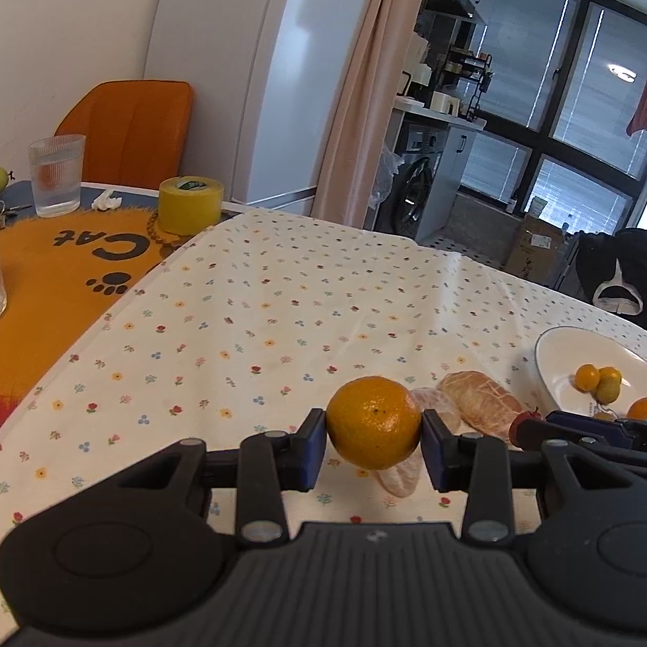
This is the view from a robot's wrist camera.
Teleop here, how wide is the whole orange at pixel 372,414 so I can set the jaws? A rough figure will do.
4 cm
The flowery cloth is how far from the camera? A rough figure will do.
28 cm
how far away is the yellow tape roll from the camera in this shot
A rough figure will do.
38 cm
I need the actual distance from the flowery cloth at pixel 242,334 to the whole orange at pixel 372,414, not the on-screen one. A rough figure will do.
18 cm
